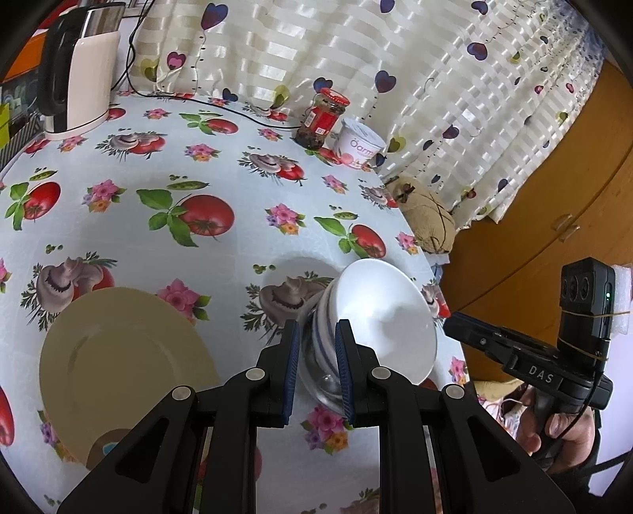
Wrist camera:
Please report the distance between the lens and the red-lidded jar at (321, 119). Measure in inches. 16.7 in
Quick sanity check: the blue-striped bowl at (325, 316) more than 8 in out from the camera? No
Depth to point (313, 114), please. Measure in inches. 16.6 in
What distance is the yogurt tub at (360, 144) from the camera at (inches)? 18.6 in
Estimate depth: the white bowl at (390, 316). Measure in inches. 8.1 in
